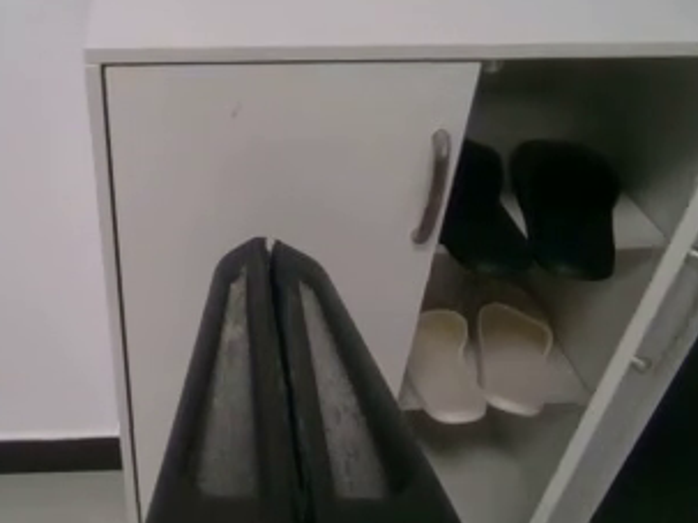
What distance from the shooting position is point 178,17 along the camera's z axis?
0.518m

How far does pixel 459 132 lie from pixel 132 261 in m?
0.262

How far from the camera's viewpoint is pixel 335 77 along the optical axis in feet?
1.729

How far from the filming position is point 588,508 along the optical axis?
928 millimetres

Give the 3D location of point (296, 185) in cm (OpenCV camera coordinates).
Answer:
(-4.1, -5.7, 57.0)

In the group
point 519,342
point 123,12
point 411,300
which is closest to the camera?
point 123,12

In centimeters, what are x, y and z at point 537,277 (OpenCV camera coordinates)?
(23.3, 2.2, 102.6)

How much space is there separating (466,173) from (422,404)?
256mm

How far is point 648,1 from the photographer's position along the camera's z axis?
2.115ft

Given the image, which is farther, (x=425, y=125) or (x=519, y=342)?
(x=519, y=342)

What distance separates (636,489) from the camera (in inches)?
43.83

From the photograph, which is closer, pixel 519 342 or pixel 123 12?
pixel 123 12

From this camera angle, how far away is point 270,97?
1.716ft

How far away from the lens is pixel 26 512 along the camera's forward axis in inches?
42.08

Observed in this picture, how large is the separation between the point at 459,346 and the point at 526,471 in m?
0.261

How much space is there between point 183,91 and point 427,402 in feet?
1.613

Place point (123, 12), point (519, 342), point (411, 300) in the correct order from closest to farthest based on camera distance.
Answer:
point (123, 12) → point (411, 300) → point (519, 342)

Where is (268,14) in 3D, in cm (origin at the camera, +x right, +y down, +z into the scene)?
(-5.8, -17.3, 53.9)

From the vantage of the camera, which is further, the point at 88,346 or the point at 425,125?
the point at 88,346

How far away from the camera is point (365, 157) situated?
57.2cm

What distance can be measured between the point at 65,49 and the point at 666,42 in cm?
54.4

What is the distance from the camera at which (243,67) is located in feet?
1.655

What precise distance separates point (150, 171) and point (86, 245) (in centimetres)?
40.5
